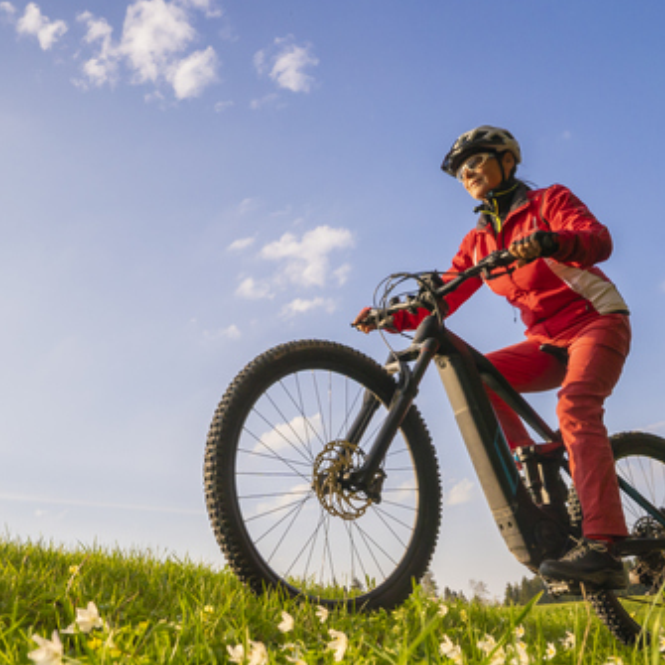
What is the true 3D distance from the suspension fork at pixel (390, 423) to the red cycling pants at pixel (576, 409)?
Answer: 1.9 ft.
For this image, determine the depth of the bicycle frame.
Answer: 8.7 ft.
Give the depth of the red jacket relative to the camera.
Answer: 9.3 ft.
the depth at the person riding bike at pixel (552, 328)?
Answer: 9.4 ft.
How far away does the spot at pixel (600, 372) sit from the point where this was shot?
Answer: 8.7 ft.
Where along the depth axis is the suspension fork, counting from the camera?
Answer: 8.4 ft.
